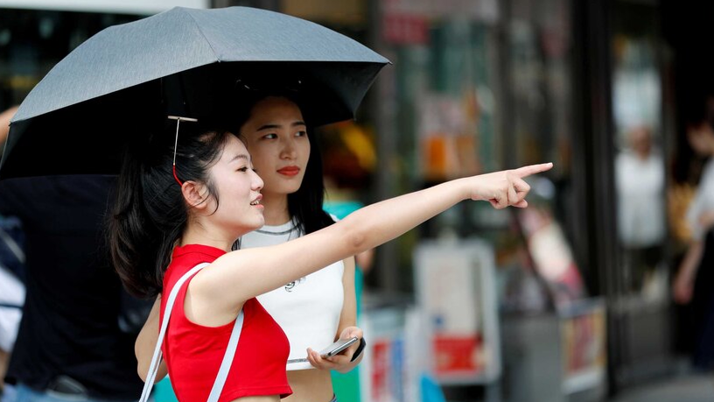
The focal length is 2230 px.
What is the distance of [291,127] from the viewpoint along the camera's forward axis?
554cm

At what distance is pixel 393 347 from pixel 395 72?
4723mm

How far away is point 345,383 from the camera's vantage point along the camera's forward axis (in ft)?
26.8

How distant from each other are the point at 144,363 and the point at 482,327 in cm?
810

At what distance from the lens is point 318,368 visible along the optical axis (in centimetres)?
560

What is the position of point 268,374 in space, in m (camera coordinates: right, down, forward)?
(-0.19, 0.37, 4.75)

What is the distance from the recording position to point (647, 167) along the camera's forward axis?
18.8m

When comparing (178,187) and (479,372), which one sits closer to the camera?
(178,187)

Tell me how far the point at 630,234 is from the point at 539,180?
2.65 metres

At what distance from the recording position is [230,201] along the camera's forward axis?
15.9 feet

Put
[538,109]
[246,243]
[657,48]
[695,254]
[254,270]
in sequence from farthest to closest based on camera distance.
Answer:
[657,48]
[538,109]
[695,254]
[246,243]
[254,270]

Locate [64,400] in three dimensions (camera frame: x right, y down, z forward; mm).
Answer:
(-850, 580, 6478)

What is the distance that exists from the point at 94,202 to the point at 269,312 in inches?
37.1

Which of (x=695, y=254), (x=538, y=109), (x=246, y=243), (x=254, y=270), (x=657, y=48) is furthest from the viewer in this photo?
(x=657, y=48)

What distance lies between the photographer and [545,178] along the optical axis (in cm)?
1621

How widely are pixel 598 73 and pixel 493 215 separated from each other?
2.09 metres

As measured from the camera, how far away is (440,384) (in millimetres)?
13874

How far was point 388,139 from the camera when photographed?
14118 millimetres

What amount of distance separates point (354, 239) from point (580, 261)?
12.3 m

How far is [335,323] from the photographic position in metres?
5.80

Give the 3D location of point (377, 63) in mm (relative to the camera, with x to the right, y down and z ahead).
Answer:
(46, -305, 4954)

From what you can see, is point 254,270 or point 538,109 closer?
point 254,270

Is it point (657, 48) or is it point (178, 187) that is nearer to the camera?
point (178, 187)
